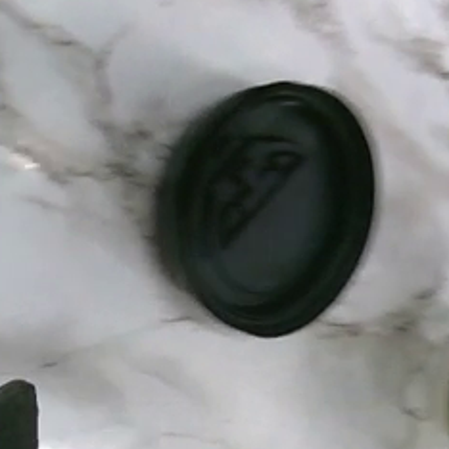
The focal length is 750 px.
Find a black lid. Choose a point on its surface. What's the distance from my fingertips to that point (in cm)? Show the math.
Where the fingertips would meet: pixel (251, 397), depth ≈ 14.9 cm
Black lid: pixel (267, 192), depth ≈ 27.9 cm
Forward = object depth - fingertip depth = 27.9 - 14.9 = 13.0 cm
Right of the fingertips ≈ 0.1 cm
Down from the fingertips ≈ -5.9 cm
Straight-line distance = √(forward² + right² + down²) = √(13.0² + 0.1² + (-5.9)²) = 14.3 cm
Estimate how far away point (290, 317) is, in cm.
29.0
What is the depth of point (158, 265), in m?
0.275
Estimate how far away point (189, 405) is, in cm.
29.4
